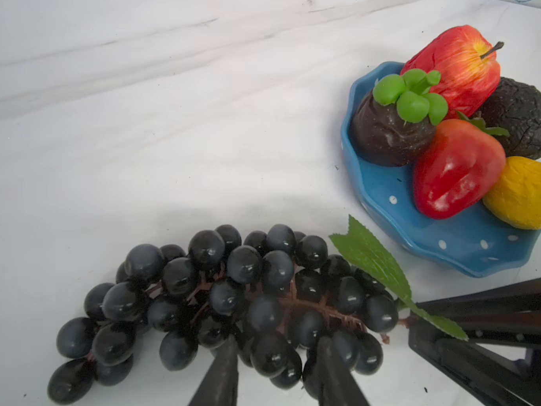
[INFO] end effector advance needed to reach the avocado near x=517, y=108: 0.162 m.
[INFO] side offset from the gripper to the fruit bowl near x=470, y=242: Right by 0.159 m.
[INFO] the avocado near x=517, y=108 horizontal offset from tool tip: Right by 0.194 m.
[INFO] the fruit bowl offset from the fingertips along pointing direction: 0.121 m.
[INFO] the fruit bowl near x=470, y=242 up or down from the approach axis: Down.
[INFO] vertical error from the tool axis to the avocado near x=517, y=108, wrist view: Up by 0.055 m.
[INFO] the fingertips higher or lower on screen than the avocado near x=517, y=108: Lower.
